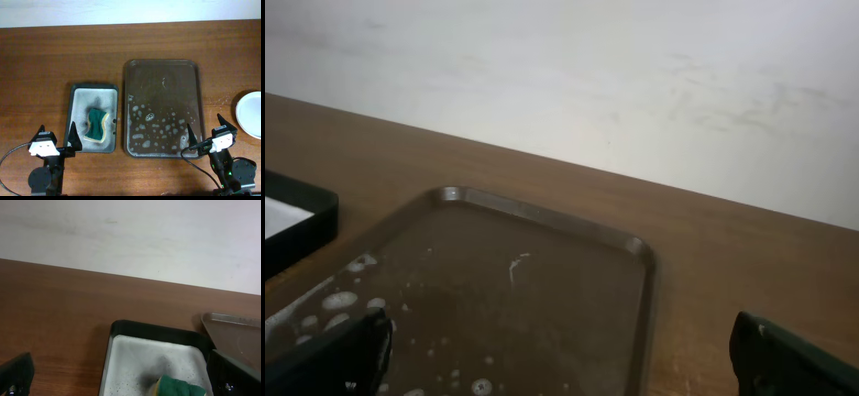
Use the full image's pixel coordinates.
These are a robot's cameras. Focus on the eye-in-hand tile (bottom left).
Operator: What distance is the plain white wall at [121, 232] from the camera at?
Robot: 55.0 centimeters
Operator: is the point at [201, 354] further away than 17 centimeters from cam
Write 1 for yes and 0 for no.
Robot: 1
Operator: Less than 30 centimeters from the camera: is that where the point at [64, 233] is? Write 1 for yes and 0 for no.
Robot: 0
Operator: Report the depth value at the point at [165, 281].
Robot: 63.8 centimeters
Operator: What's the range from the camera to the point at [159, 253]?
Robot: 58.8 centimeters
